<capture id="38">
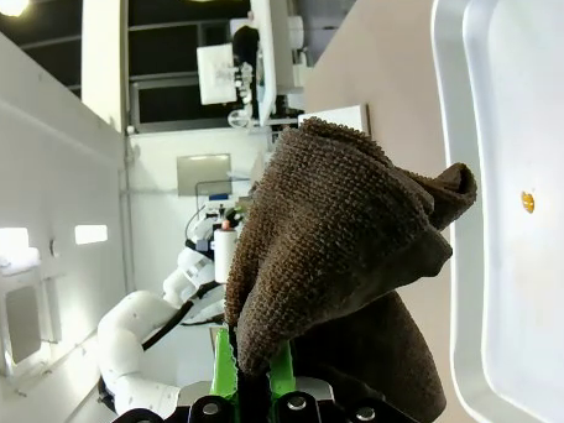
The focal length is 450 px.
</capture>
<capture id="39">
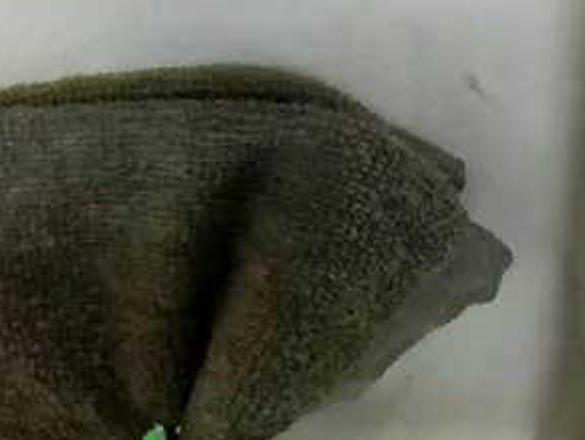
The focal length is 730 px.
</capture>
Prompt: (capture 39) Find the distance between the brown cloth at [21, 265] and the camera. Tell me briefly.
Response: About 0.4 ft.

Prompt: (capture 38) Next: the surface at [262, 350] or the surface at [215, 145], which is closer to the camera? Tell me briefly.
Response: Pretty sure it's the surface at [262, 350].

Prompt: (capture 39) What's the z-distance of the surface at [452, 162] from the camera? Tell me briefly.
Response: Its depth is about 0.5 ft.

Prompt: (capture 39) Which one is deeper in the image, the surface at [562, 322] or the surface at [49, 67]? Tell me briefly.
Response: The farther one is the surface at [562, 322].

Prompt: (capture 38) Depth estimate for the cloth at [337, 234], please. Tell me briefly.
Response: Its depth is about 0.4 ft.

